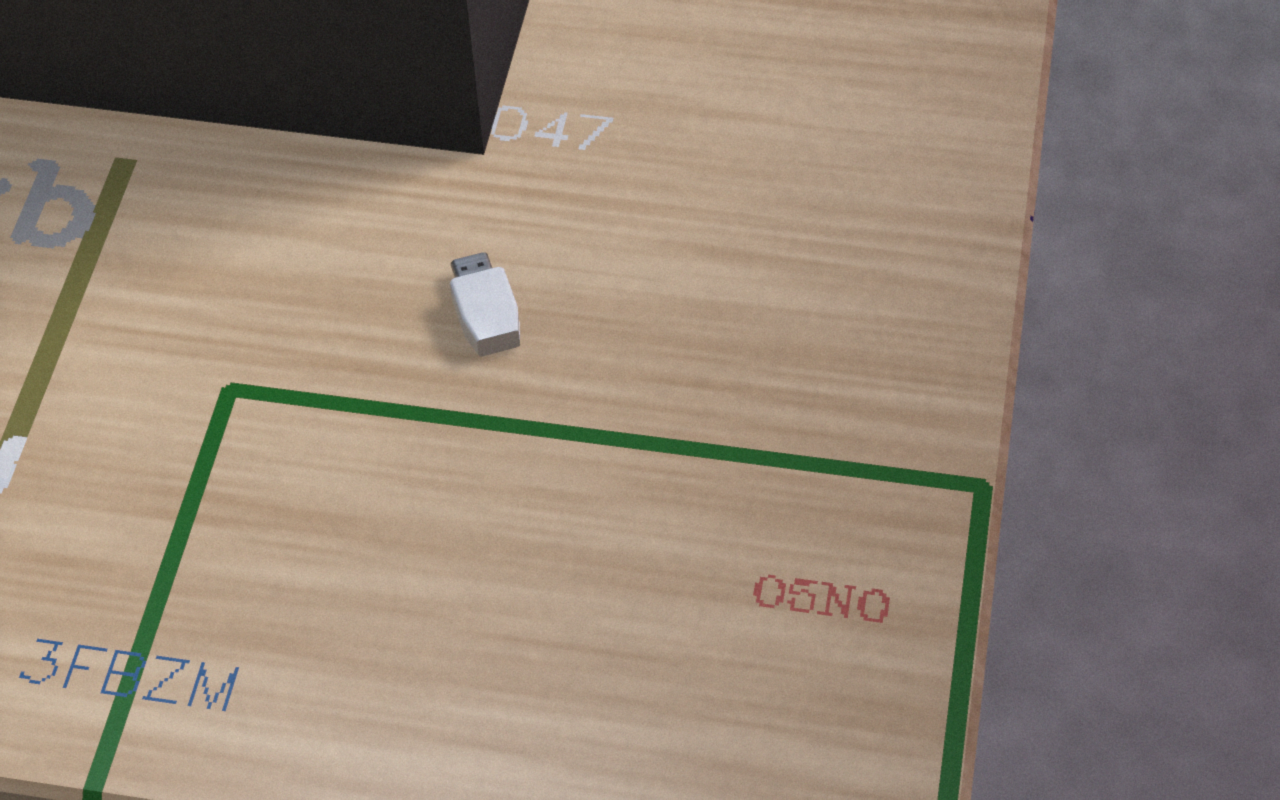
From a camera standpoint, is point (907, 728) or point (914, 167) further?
point (914, 167)

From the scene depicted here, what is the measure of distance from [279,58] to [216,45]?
0.01 metres

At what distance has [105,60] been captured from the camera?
0.55m

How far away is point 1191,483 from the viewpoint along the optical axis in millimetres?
1443

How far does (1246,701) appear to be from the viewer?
53.40 inches

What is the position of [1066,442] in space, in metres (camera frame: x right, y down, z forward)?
(0.251, 0.025, 1.463)

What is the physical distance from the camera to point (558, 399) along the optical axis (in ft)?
1.68

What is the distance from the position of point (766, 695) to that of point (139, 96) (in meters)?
0.20

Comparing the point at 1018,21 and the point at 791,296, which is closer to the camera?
the point at 791,296

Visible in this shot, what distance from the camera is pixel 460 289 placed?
520 millimetres

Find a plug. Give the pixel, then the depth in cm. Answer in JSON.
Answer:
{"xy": [484, 305], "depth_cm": 51.7}

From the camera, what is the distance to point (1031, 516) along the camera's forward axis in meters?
1.43

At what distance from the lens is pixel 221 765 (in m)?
0.46

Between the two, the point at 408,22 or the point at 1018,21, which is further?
the point at 1018,21

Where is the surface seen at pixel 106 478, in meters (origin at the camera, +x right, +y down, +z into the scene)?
(-0.108, 0.016, 0.502)

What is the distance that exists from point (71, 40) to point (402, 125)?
75mm

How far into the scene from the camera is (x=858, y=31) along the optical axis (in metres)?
0.57

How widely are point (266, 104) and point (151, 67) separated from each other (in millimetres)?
26
